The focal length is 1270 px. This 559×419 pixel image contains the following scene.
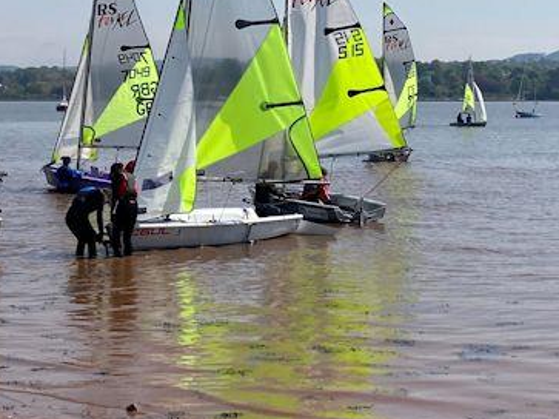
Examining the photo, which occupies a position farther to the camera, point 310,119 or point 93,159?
point 93,159

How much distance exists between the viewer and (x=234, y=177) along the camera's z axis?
22.9 metres

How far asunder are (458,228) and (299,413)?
16812mm

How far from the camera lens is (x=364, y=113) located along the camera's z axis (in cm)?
2704

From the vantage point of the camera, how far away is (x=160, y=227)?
20729mm

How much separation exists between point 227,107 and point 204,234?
8.04 ft

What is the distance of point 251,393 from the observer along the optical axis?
10913mm

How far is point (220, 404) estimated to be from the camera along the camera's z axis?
34.4ft

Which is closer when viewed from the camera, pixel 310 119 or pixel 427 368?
pixel 427 368

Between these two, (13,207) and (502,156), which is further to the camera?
(502,156)

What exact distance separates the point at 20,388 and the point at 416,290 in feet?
25.7

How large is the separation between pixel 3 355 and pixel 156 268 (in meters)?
6.96

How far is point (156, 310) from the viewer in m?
15.5

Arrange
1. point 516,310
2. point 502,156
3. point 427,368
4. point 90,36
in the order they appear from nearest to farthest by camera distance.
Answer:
point 427,368 < point 516,310 < point 90,36 < point 502,156

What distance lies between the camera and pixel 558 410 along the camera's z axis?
34.5ft

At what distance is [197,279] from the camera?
60.1 feet

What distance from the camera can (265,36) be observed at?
22282 mm

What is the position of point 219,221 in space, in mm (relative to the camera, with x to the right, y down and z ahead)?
(-1018, 196, 21447)

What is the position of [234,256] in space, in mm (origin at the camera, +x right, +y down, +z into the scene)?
(-738, 776, 20903)

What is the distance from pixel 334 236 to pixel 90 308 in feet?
30.7

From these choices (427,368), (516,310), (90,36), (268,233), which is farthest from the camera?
(90,36)

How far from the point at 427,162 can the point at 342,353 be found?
4162cm

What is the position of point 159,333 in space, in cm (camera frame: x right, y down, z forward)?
(-132, 136, 1386)
